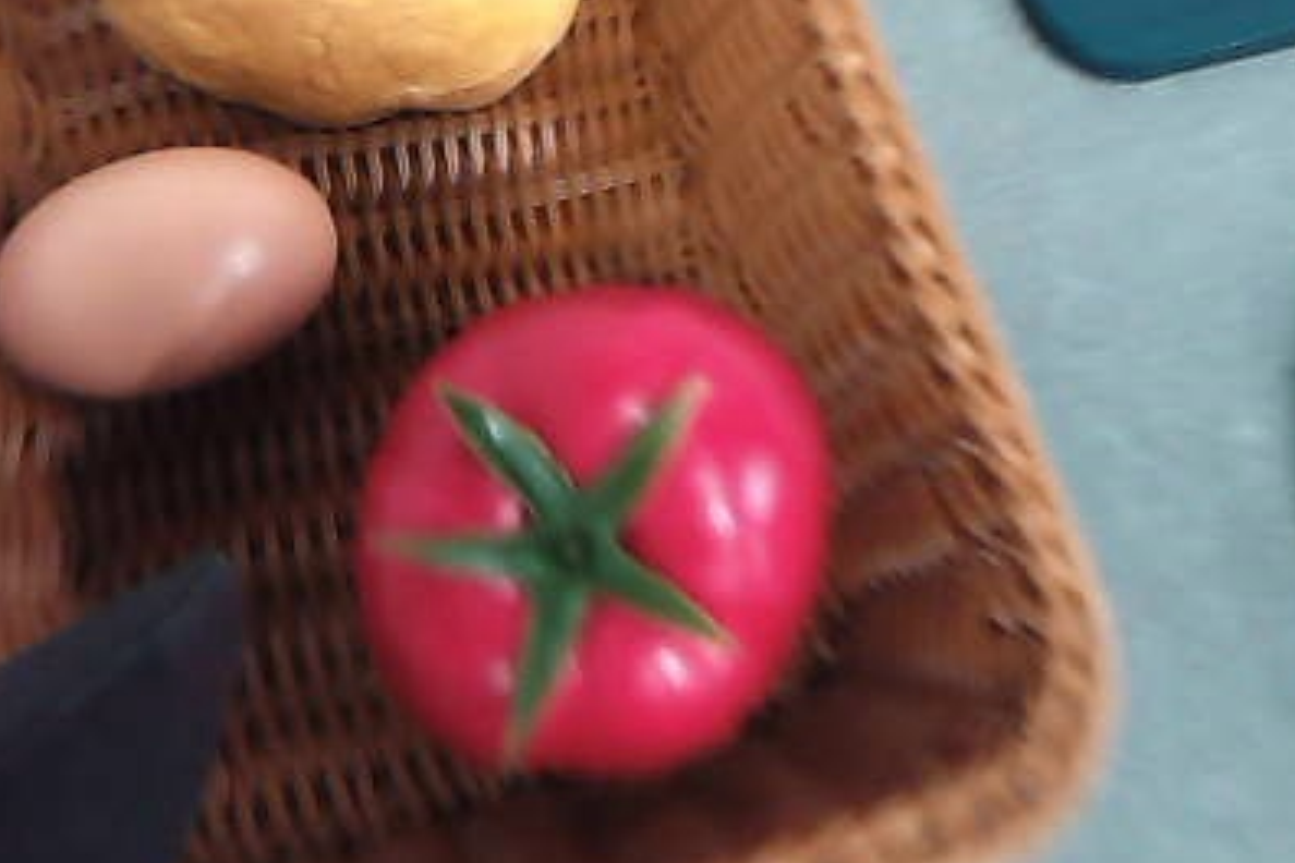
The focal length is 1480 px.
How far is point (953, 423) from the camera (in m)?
0.26
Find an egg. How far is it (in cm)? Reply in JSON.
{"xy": [161, 269], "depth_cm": 26.2}
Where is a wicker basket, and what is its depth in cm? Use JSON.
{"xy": [930, 256], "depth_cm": 27.2}
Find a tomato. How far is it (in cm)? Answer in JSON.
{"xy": [593, 527], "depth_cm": 22.3}
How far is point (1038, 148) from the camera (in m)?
0.36
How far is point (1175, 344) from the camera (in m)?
0.34
